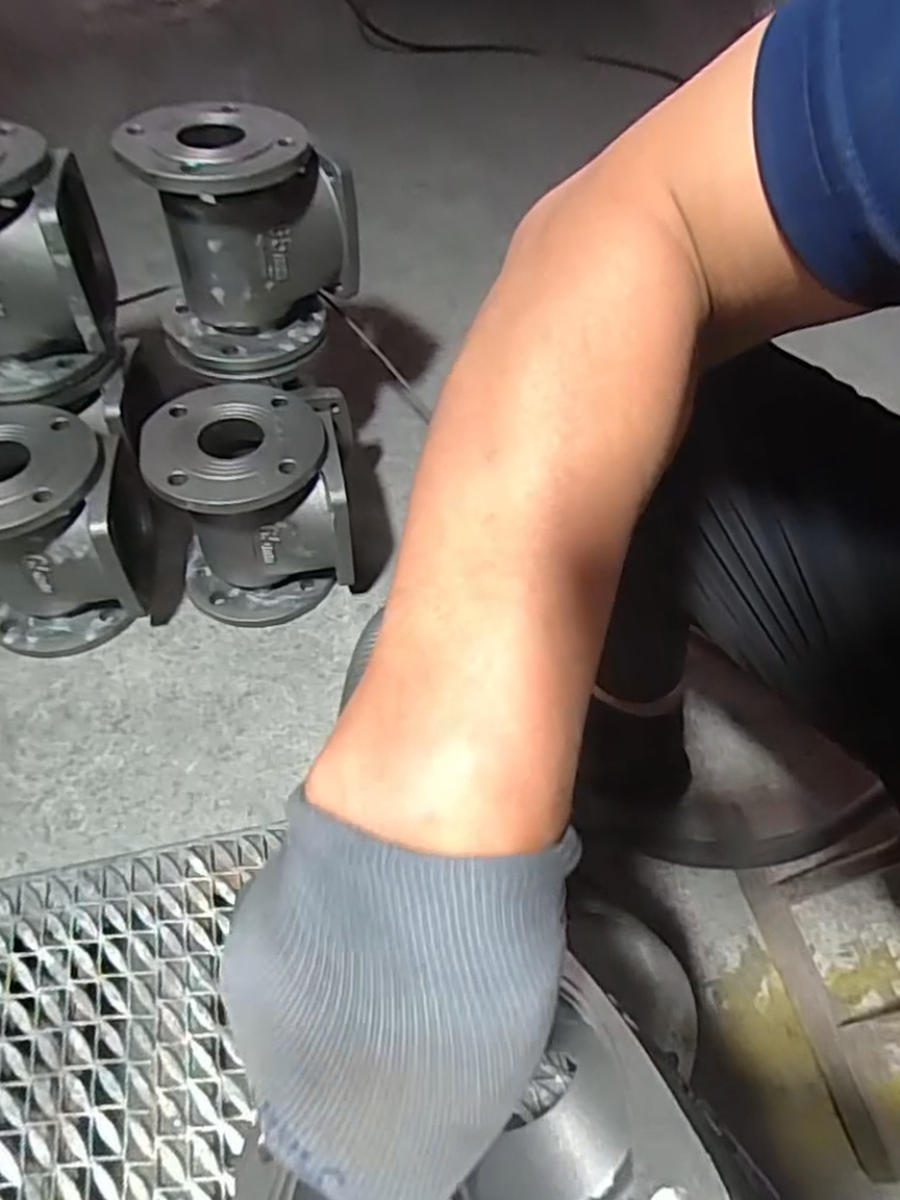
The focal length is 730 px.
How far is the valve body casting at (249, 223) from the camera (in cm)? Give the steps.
Edges: (231, 101), (231, 379)
Physical size: about 28.3 cm
Size in the image = 379 - 101 = 278 px
Distance from the camera = focal length * physical size / size in the image = 730 * 28.3 / 278 = 74.3 cm
